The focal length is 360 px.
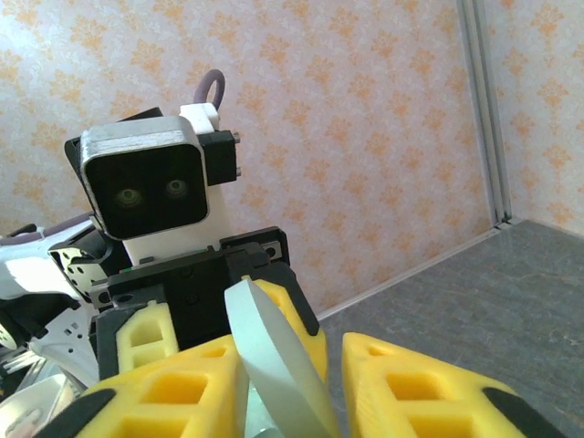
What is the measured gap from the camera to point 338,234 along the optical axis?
80.6 cm

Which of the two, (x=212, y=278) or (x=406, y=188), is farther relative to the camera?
(x=406, y=188)

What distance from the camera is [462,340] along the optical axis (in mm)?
582

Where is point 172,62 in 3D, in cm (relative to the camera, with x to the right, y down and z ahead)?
(-21.8, -27.0, 62.3)

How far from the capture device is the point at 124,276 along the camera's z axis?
6.22 inches

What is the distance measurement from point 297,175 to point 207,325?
0.59 m

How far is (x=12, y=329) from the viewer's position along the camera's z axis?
40.0cm

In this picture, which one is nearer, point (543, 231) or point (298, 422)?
point (298, 422)

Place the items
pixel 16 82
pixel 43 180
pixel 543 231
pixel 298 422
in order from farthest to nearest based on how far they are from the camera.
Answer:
pixel 543 231 > pixel 43 180 > pixel 16 82 > pixel 298 422

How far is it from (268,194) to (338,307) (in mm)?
287

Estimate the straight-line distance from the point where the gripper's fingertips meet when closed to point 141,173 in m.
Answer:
0.09

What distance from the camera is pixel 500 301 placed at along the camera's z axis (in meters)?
0.63

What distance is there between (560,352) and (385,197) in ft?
1.39

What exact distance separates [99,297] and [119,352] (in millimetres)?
48

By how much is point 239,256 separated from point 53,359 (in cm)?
39.6

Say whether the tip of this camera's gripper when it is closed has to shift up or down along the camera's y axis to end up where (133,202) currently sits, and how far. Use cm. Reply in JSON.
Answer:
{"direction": "up", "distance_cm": 4.1}

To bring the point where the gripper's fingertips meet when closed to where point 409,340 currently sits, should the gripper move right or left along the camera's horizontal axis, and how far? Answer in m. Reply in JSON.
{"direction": "right", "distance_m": 0.199}

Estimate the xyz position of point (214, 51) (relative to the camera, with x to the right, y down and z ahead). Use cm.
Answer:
(-14.5, -29.4, 63.5)

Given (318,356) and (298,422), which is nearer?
(298,422)

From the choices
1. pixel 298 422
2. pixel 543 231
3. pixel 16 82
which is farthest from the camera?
pixel 543 231

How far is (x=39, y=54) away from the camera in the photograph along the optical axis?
1.881 feet

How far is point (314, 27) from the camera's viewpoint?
26.11 inches

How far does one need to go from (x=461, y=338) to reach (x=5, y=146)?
0.83m

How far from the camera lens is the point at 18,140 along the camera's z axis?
0.60 metres

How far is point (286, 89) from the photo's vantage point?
2.247 ft

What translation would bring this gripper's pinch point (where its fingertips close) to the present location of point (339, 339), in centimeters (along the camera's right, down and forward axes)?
(8.5, 20.4, 59.3)

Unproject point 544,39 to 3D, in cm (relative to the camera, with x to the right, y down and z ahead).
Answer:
(43.3, -30.7, 61.5)
